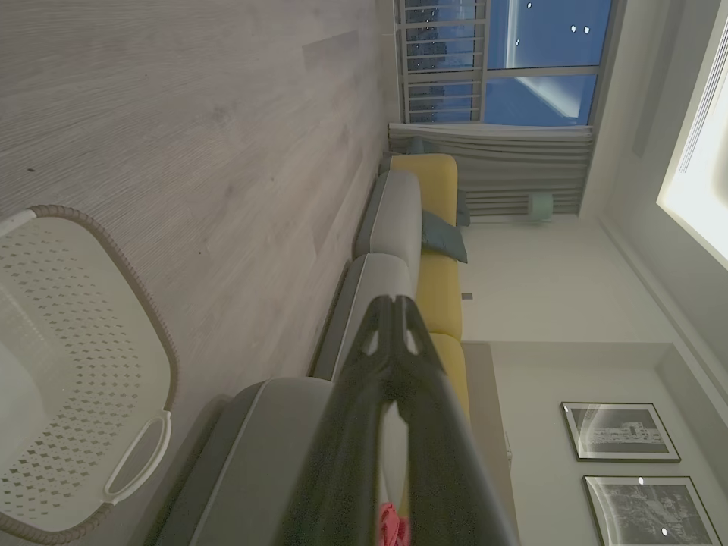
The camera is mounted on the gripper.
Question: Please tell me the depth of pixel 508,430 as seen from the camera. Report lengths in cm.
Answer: 249.4 cm.

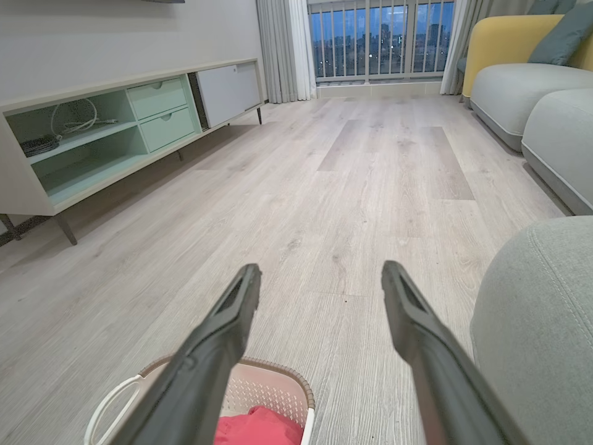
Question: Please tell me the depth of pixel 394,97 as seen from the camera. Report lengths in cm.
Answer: 352.6 cm.

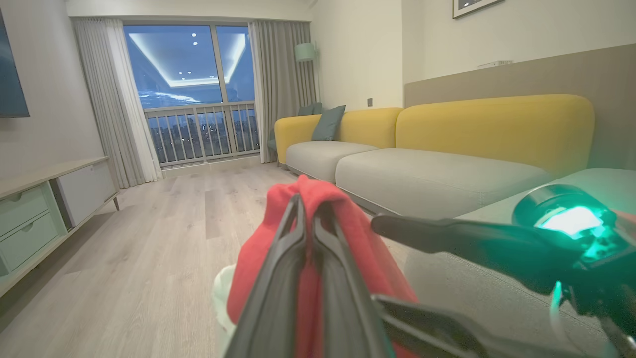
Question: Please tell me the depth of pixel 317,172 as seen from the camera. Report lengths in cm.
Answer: 230.2 cm.

